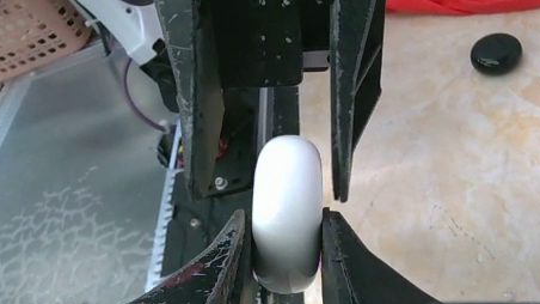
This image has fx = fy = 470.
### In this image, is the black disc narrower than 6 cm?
yes

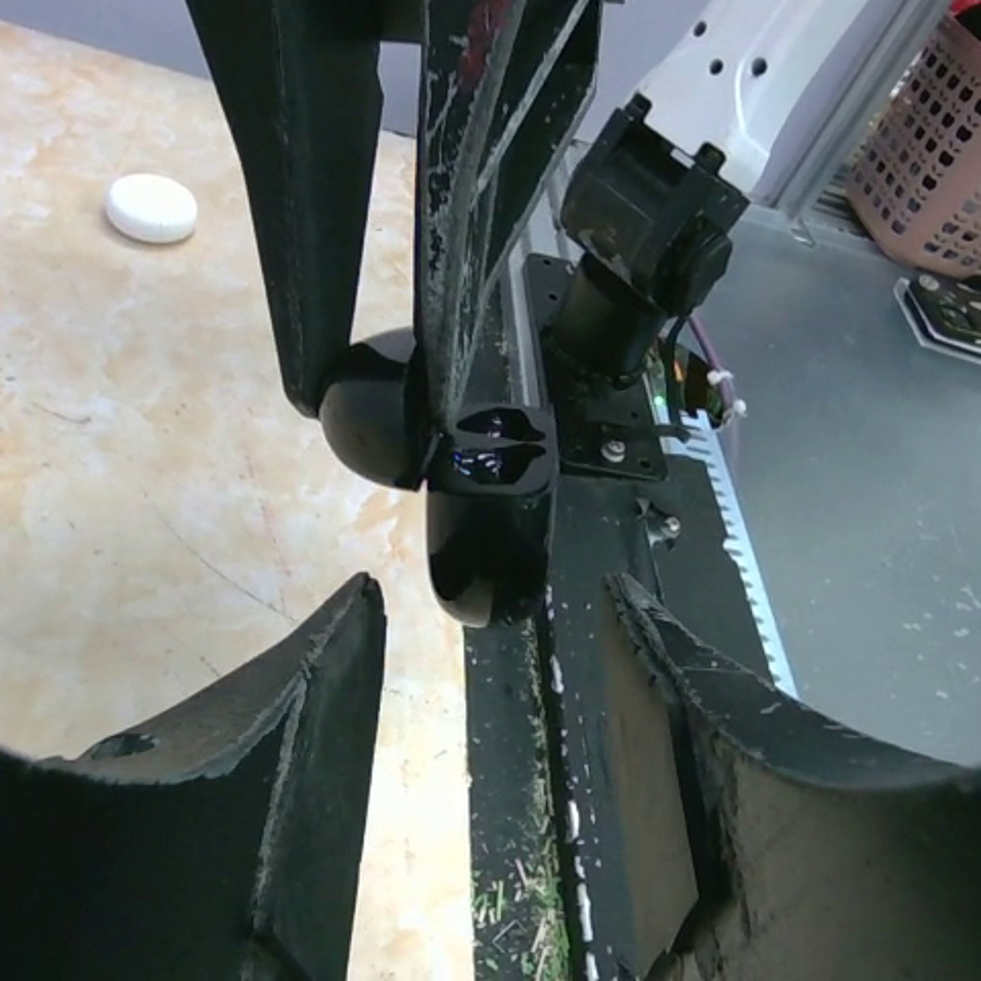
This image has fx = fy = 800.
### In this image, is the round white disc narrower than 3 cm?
no

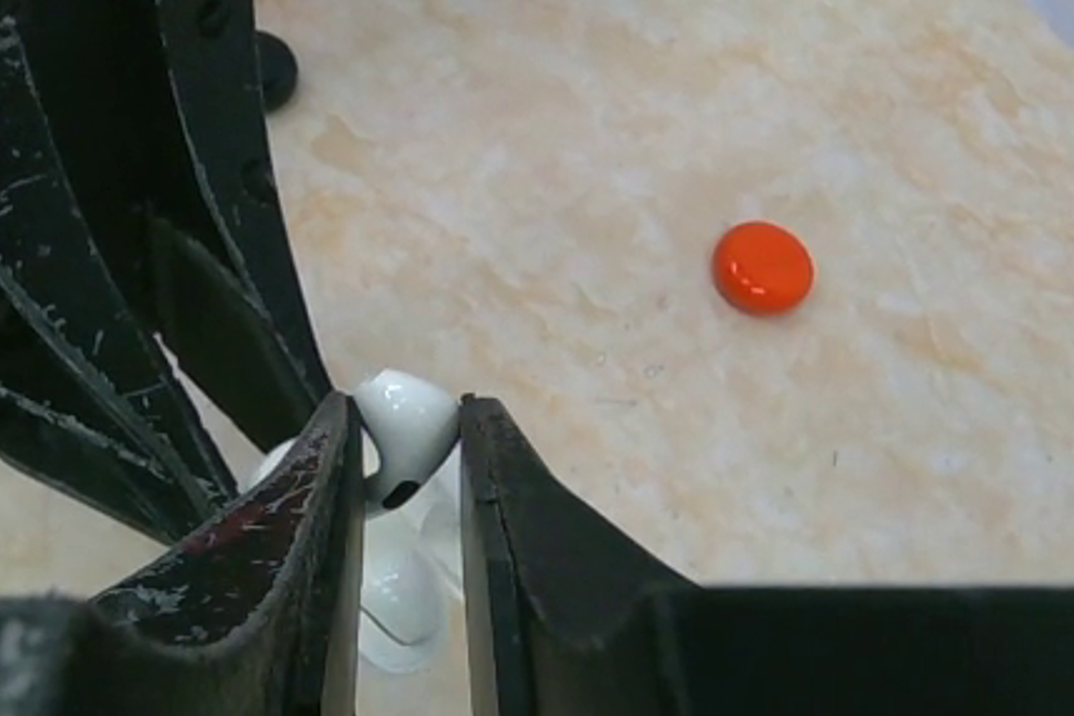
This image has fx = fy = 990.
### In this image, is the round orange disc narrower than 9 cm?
yes

